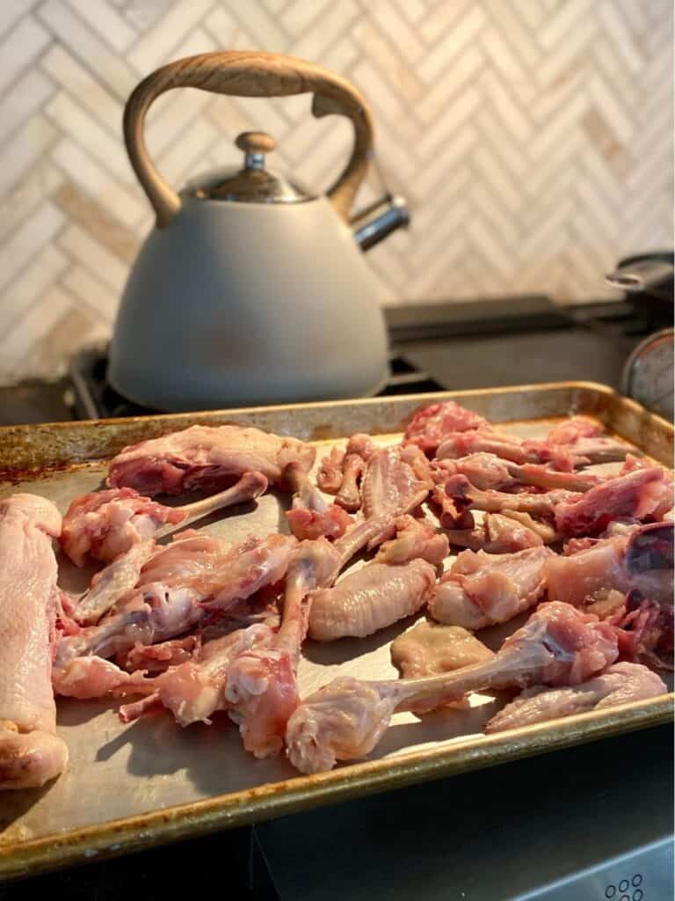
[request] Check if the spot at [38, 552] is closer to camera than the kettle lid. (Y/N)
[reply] Y
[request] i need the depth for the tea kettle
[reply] Roughly 36.1 in
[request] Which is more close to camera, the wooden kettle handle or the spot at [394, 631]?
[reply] The spot at [394, 631]
